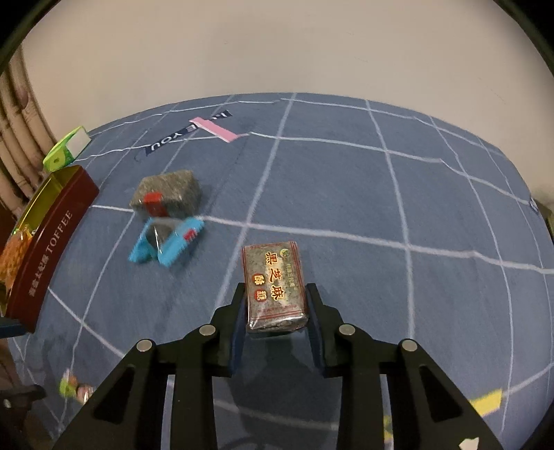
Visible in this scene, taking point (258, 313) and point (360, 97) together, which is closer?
point (258, 313)

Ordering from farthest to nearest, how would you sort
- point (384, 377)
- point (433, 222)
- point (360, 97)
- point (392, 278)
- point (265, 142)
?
1. point (360, 97)
2. point (265, 142)
3. point (433, 222)
4. point (392, 278)
5. point (384, 377)

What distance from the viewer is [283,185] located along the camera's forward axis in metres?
0.184

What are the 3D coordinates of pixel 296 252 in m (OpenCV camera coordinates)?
(0.012, 0.010, 0.120)

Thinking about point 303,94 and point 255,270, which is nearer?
point 255,270

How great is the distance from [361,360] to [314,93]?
38.9 cm

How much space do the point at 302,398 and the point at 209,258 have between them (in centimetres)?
11.2

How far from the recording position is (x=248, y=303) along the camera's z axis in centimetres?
10.5

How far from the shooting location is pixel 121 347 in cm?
11.0

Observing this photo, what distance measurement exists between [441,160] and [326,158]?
6.25 inches

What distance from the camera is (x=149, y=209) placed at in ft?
0.525

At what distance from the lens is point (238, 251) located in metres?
0.150

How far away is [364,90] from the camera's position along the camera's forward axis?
0.284 metres

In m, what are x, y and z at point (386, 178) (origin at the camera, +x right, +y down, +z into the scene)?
(0.107, -0.054, 0.181)

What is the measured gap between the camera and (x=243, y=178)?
194 mm

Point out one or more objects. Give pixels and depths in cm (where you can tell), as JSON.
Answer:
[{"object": "pink strip", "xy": [216, 130], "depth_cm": 25.6}, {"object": "green box", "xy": [66, 151]}, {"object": "grey snack block", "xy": [165, 192], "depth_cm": 15.6}, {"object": "blue wrapped snack", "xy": [168, 242], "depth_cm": 13.3}, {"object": "red toffee tin", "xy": [52, 239]}, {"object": "brown sesame snack block", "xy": [274, 286], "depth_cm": 10.9}]

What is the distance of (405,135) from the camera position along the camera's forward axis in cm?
22.8

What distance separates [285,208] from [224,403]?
0.476 ft
